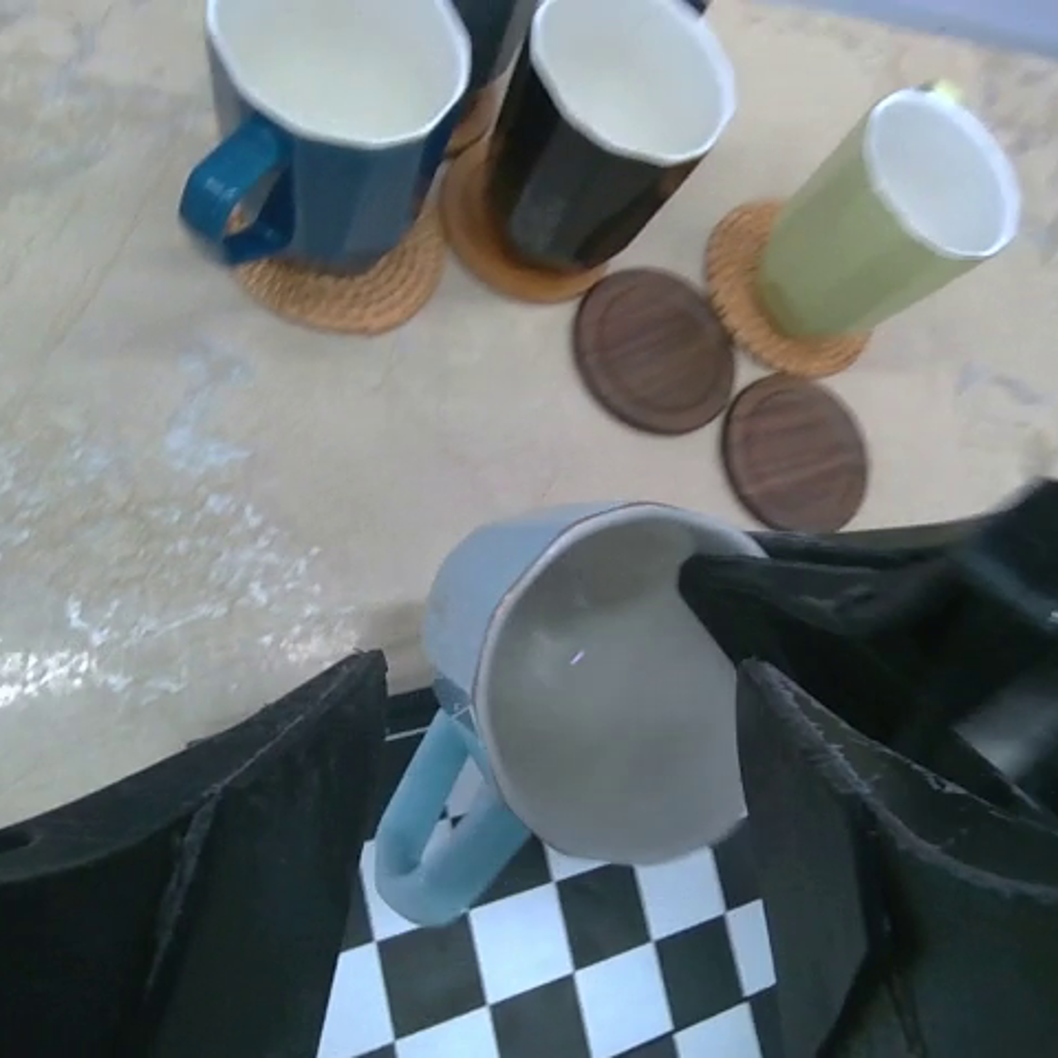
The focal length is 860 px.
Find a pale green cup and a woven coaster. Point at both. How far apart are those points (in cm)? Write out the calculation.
Pale green cup: pixel (913, 199), depth ≈ 38.6 cm
Woven coaster: pixel (369, 303), depth ≈ 38.4 cm
Gap across the image ≈ 25.0 cm
Depth gap = 38.6 - 38.4 = 0.2 cm
Distance = √(gap across the image² + depth gap²) = √(25.0² + 0.2²) = 25.0 cm
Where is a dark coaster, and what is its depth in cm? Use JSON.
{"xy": [653, 353], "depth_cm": 43.4}
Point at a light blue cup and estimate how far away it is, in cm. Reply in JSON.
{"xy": [585, 688], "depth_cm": 24.8}
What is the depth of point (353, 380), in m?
0.379
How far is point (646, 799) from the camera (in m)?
0.217
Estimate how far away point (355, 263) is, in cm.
35.8
